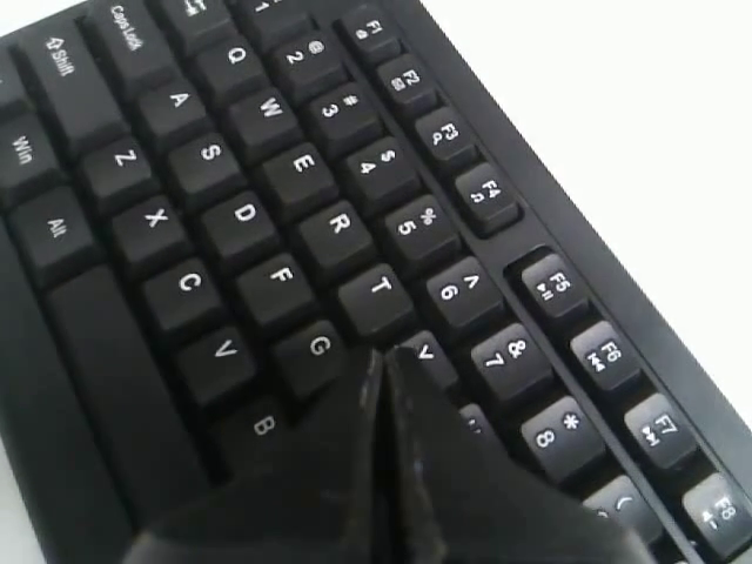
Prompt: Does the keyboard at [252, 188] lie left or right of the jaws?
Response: left

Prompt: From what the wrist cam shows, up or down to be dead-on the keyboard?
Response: up

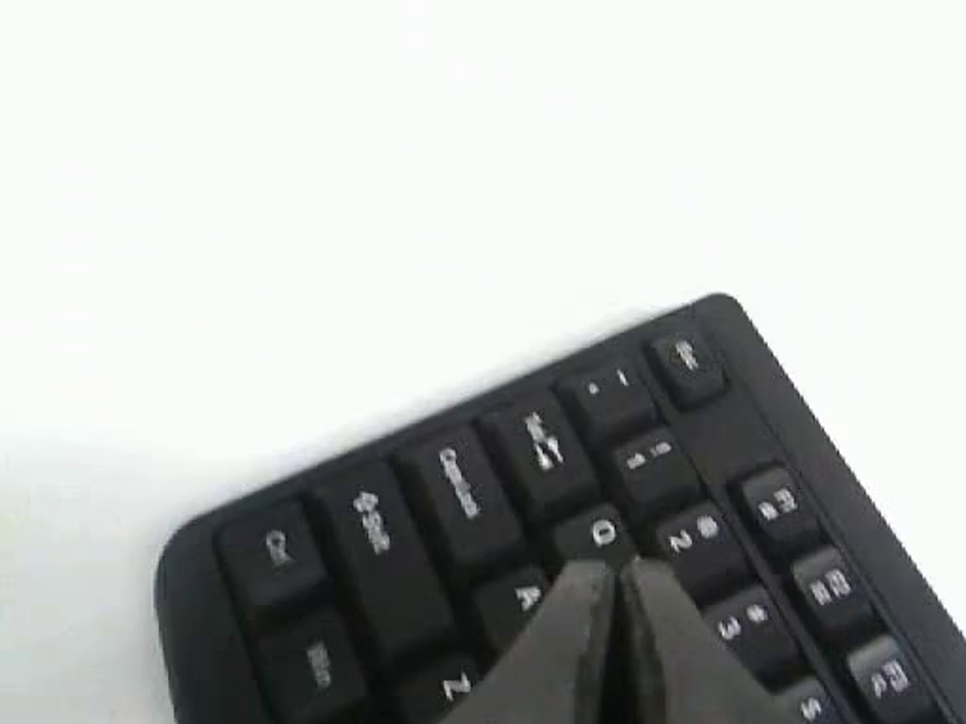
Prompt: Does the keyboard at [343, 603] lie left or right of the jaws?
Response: left

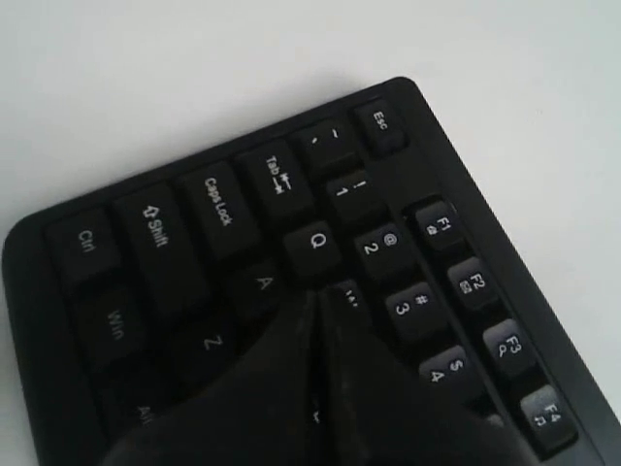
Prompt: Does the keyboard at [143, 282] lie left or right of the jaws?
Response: left

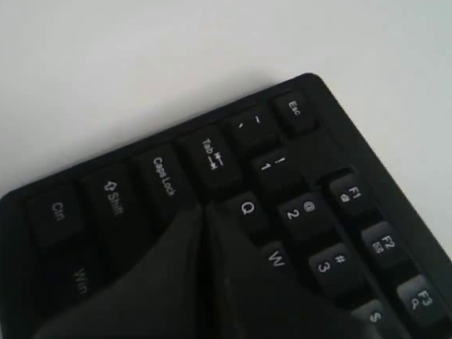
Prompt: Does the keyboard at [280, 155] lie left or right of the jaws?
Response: right

